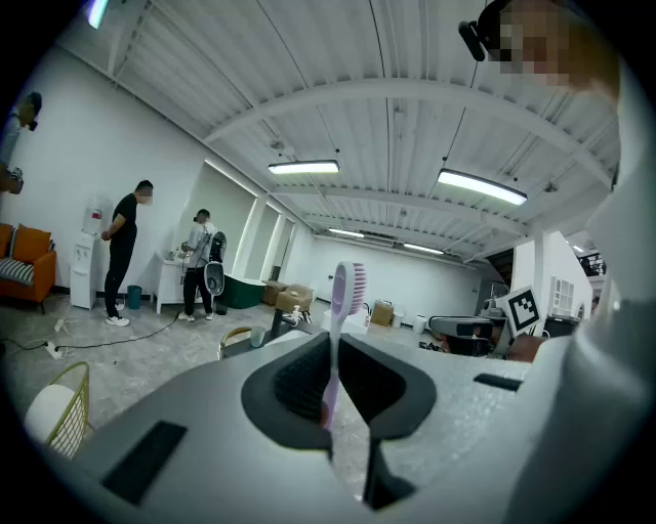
When the spot at pixel 441,251 and the sink counter at 270,335 are compared by camera distance, the farther is the spot at pixel 441,251.
When the spot at pixel 202,259 and the spot at pixel 206,182 are compared by camera distance, the farther is the spot at pixel 206,182.
When the spot at pixel 457,197 and the spot at pixel 331,192 are compared by camera distance, the farther is the spot at pixel 331,192.
When the spot at pixel 260,227 and the spot at pixel 427,288 are compared by camera distance, the farther is the spot at pixel 427,288.
